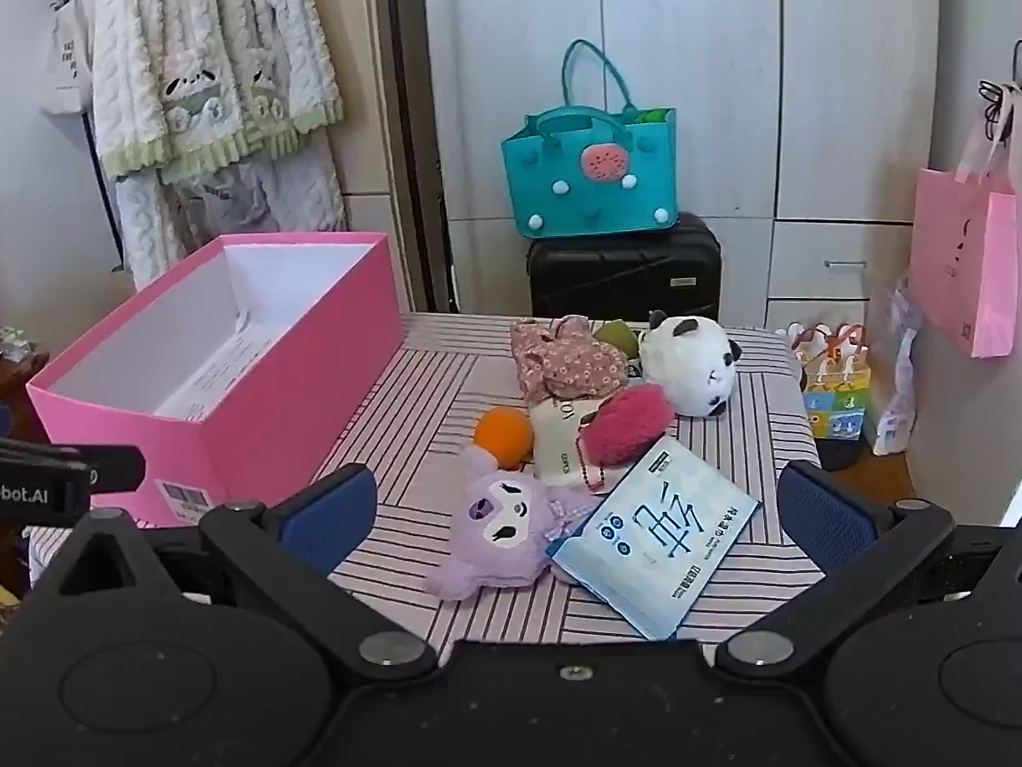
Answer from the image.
Looking from the camera, where would a wedge on the white panda plush @ (690, 357) stop it from drifting sideways into the purple plush @ (505, 520), right or left?
(A) left
(B) right
=> A
If the photo were rotated 90 degrees clockwise, which would be further right: the white panda plush @ (690, 357) or the purple plush @ (505, 520)?
(A) the purple plush
(B) the white panda plush
=> B
Someone behind the camera has a finger on the white panda plush @ (690, 357). Should I tell them to slide it right or left to reach the purple plush @ (505, 520)?
(A) right
(B) left
=> B
